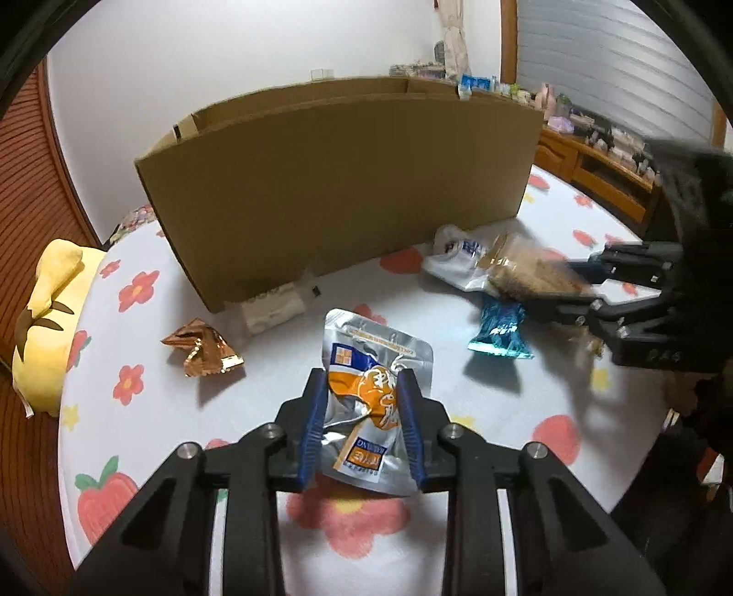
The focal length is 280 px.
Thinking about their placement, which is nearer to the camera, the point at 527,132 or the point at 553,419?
the point at 553,419

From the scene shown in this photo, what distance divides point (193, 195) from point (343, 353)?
4.37 inches

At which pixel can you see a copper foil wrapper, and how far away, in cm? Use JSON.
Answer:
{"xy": [202, 348], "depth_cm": 13.9}

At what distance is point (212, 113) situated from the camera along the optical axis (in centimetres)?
24.3

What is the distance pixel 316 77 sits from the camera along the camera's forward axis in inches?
57.14

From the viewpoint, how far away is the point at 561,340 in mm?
157

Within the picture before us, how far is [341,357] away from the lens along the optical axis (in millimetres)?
116

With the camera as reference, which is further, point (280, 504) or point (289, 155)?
point (289, 155)

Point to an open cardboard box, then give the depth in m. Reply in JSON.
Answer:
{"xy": [339, 183], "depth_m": 0.154}

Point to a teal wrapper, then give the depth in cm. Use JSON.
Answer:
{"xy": [500, 328], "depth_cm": 15.0}

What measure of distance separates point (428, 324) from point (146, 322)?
218 millimetres

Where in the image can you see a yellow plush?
(46, 311)

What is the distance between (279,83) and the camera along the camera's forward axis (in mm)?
1377

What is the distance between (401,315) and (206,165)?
0.143 metres

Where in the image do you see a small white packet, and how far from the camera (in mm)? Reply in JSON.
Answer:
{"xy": [273, 311], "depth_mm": 167}

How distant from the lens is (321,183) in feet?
0.487

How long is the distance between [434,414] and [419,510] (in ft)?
0.194

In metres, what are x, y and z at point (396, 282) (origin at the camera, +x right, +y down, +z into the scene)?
(0.023, -0.015, 0.197)

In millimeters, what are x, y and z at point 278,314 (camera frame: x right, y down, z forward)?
(-53, 7, 169)

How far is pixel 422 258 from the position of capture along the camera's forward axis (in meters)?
0.214

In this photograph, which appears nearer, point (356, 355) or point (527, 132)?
point (356, 355)

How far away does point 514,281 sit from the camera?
0.153 m
